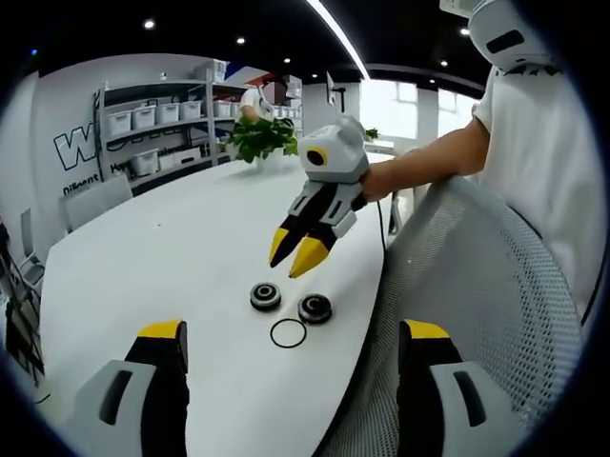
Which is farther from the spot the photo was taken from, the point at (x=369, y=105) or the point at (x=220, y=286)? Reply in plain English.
Between the point at (x=369, y=105) and the point at (x=220, y=286), the object deeper in the scene is the point at (x=369, y=105).

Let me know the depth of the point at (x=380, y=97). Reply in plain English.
In camera coordinates, the point at (x=380, y=97) has a depth of 424 centimeters.

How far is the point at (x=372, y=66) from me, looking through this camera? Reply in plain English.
The point at (x=372, y=66) lies at roughly 353 centimeters from the camera.

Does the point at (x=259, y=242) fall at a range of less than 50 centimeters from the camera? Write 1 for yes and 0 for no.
1

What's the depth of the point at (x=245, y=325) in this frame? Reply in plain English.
The distance between the lens and the point at (x=245, y=325) is 24 centimeters.

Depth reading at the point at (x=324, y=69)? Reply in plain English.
The point at (x=324, y=69) appears at a camera distance of 409 centimeters.

